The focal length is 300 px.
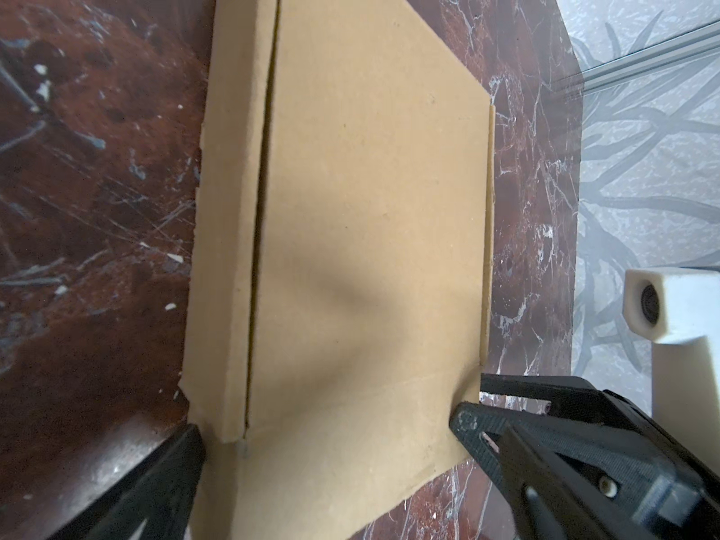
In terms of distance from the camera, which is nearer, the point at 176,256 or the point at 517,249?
the point at 176,256

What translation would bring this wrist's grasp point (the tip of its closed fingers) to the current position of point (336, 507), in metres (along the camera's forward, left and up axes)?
(0.015, 0.005, -0.030)

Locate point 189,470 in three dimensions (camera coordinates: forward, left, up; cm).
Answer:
(8.7, 4.9, -5.4)

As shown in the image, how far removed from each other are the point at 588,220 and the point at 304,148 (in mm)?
720

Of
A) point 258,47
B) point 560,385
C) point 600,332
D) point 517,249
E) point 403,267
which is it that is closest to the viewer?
point 258,47

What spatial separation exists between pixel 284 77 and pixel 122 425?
4.79 inches

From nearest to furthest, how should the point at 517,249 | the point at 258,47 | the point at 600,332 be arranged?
the point at 258,47 < the point at 517,249 < the point at 600,332

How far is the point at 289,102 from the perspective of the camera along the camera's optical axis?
0.09 meters

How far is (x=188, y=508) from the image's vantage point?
8.6 cm

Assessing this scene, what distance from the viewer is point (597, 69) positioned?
618 millimetres

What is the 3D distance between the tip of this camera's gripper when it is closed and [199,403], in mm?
50

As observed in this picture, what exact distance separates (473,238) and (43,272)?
183 mm

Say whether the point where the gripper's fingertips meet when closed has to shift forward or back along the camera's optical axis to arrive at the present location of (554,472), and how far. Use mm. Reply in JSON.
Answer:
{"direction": "back", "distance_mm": 22}

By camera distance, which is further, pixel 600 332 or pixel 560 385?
pixel 600 332

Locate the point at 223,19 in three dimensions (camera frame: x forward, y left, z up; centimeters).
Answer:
(11.0, 5.1, 8.7)

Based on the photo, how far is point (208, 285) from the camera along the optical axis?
3.91 inches

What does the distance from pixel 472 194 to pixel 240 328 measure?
143mm

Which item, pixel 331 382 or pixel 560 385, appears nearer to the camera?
pixel 331 382

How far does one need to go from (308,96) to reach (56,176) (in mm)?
81

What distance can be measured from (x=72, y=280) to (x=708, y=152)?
830mm

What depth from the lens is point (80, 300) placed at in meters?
0.10

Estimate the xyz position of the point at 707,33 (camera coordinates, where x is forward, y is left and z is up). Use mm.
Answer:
(526, -584, 372)

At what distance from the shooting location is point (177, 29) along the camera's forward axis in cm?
11.3

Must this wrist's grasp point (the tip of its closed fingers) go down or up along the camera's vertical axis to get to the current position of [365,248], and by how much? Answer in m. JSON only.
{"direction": "up", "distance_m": 0.058}

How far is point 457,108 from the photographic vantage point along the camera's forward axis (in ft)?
0.53

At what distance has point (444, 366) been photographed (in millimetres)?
156

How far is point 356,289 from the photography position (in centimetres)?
11.5
